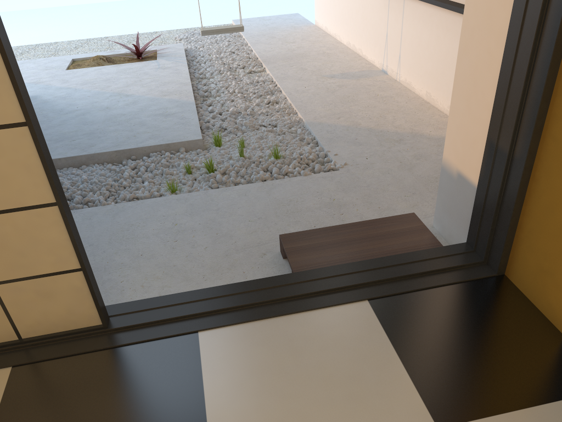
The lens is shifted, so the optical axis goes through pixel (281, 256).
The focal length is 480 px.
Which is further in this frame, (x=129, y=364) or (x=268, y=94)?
(x=268, y=94)

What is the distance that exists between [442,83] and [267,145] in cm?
149

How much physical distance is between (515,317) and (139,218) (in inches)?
78.5

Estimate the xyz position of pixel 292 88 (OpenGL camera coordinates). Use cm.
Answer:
(11, 159, -459)

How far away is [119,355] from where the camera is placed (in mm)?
1735

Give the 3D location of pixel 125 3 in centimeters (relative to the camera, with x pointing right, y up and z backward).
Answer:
(-477, 780, -1490)

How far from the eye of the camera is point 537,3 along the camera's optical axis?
4.87 feet

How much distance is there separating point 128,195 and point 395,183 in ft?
5.44

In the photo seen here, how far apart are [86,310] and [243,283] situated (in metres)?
0.61

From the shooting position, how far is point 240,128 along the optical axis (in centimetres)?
383

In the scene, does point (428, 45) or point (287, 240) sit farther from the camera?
point (428, 45)

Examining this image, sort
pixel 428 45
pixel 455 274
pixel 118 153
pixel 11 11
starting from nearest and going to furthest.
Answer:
pixel 455 274 → pixel 118 153 → pixel 428 45 → pixel 11 11

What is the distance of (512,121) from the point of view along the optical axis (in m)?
1.69

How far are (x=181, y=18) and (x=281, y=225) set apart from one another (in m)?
11.4

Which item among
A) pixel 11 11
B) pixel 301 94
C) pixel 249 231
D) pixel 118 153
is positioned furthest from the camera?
pixel 11 11

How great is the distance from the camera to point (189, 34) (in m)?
7.03

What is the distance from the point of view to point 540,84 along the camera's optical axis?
5.06 feet

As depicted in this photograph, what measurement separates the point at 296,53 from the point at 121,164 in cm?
305

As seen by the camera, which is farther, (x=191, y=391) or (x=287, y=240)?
(x=287, y=240)

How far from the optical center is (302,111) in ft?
13.3

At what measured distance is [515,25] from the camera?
5.28 feet

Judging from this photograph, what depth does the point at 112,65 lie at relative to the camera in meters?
5.51

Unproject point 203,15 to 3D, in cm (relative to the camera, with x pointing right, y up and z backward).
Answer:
(-197, 613, -1229)
